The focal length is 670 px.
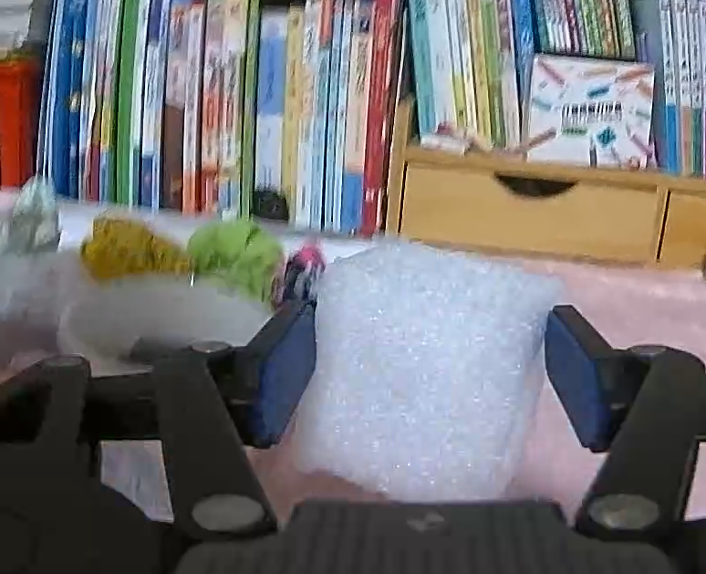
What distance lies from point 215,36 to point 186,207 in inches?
6.89

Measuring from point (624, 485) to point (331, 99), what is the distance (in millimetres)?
609

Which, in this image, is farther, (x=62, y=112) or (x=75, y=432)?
(x=62, y=112)

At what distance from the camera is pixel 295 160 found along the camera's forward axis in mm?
667

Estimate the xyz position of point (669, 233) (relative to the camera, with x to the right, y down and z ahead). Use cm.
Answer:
(29.5, -4.3, 58.7)

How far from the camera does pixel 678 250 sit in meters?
0.591

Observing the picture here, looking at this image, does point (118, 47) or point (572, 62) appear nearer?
point (572, 62)

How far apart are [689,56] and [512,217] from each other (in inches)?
9.04

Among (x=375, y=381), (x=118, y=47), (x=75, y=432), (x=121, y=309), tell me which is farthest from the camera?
(x=118, y=47)

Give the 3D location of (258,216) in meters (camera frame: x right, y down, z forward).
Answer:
(-0.097, -0.070, 0.691)

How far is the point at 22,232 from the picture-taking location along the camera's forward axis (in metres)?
0.396

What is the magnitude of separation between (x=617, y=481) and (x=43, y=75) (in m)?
0.694

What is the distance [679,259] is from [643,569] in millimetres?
615

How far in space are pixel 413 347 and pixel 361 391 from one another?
0.048 ft

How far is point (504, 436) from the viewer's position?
141mm

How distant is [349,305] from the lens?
0.146 m

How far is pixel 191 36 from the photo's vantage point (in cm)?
62.1

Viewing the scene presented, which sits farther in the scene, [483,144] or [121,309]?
[483,144]

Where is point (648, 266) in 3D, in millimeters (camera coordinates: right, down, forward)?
(275, -13, 597)

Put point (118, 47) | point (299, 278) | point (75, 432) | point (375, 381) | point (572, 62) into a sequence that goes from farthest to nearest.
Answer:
point (118, 47)
point (572, 62)
point (299, 278)
point (375, 381)
point (75, 432)

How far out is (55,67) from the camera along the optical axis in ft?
2.022

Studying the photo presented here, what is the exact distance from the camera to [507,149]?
0.648m

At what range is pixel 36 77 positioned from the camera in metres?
0.617
